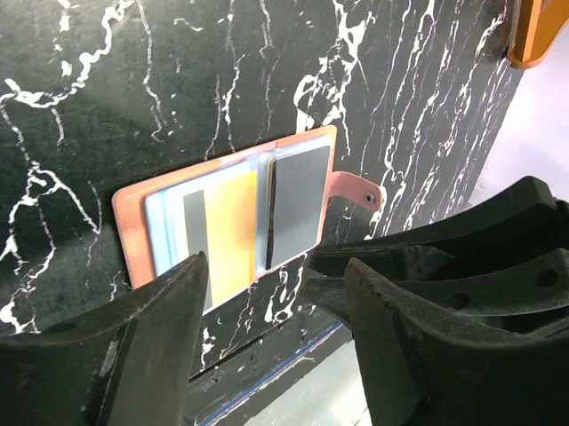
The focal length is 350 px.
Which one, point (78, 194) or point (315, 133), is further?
point (315, 133)

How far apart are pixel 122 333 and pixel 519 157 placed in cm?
73.7

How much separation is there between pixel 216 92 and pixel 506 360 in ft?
0.522

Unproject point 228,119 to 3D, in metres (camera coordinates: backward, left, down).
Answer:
(-0.181, 0.026, -0.050)

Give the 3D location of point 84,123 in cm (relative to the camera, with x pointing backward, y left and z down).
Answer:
(-13.4, 7.5, -3.5)

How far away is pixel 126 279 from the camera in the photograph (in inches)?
7.04

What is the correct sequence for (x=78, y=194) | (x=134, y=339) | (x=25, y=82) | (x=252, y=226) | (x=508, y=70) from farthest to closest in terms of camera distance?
(x=508, y=70)
(x=252, y=226)
(x=78, y=194)
(x=25, y=82)
(x=134, y=339)

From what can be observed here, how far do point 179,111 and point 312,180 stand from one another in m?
0.110

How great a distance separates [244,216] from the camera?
0.684 feet

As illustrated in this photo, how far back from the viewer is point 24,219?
13.3 centimetres

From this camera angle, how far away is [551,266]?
12.7cm

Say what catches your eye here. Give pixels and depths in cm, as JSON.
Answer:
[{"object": "gold-orange card", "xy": [233, 226], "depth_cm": 20.5}, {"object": "card holder", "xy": [134, 231], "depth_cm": 16.1}, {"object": "grey card", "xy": [298, 202], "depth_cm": 24.2}]

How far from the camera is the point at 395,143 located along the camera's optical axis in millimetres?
332

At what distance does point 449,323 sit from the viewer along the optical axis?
7.4 centimetres

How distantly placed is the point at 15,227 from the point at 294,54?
0.519 feet

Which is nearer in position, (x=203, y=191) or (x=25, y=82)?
(x=25, y=82)

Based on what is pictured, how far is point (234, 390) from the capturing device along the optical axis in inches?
12.67

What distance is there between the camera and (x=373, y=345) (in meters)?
0.096
